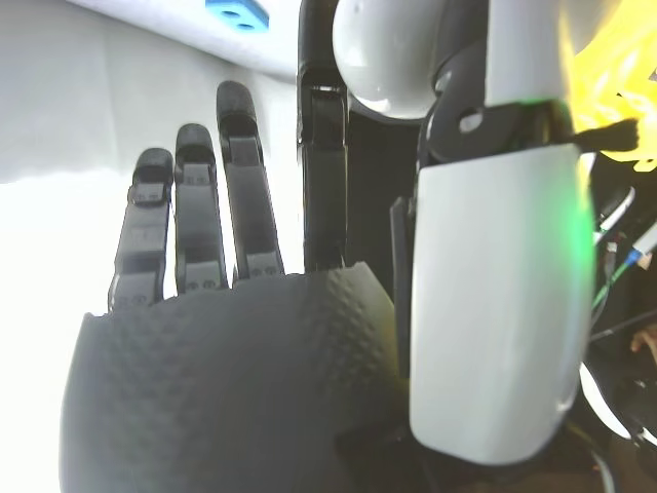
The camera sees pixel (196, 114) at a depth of 0.38 m.
